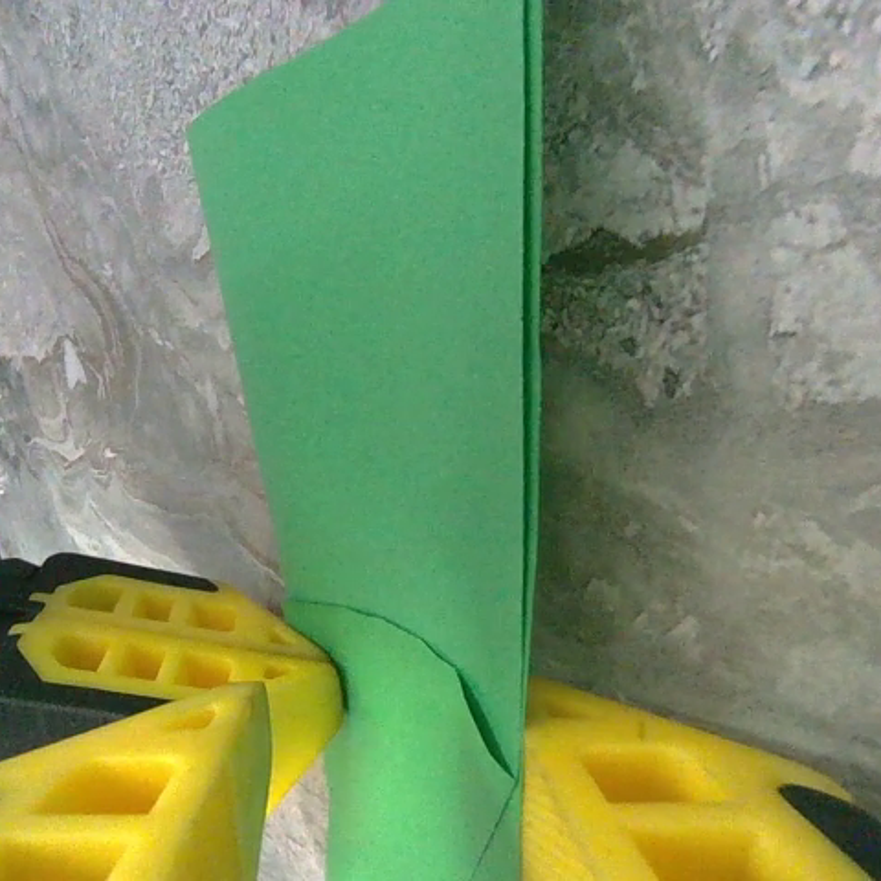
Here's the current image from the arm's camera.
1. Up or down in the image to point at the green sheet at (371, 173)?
Up.
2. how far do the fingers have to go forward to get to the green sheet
1.7 in.
